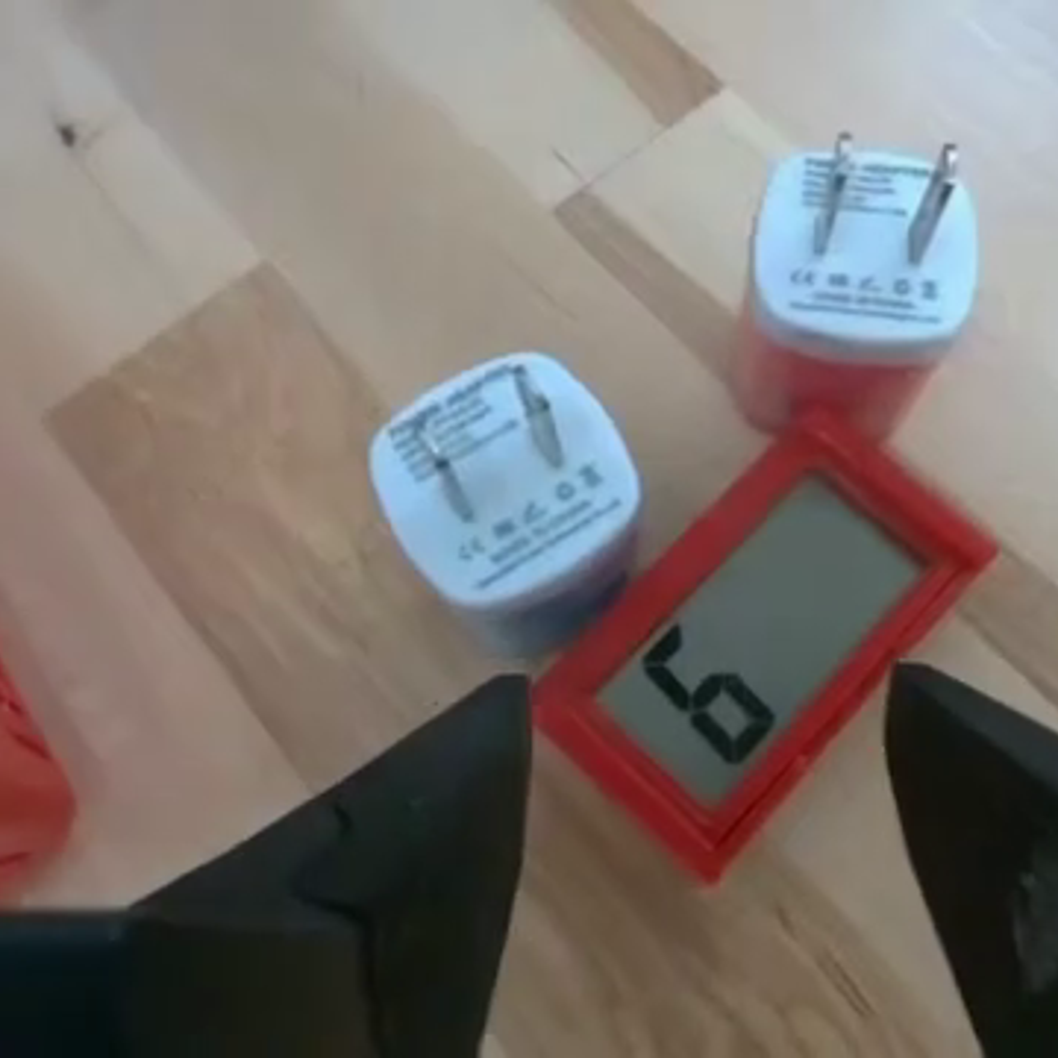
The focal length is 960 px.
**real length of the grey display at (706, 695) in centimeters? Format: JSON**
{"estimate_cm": 4.5}

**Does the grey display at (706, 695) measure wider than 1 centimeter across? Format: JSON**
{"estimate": true}

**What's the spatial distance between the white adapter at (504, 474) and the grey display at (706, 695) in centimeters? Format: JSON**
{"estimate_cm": 4.0}

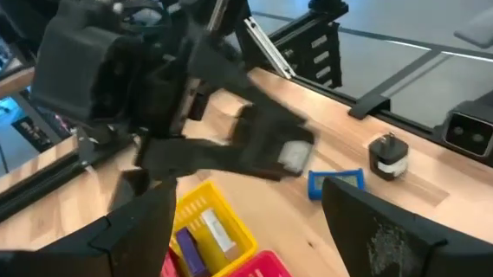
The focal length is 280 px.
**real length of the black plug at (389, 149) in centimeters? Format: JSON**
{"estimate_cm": 5.2}

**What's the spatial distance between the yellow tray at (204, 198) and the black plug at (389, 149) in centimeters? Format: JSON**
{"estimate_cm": 21.7}

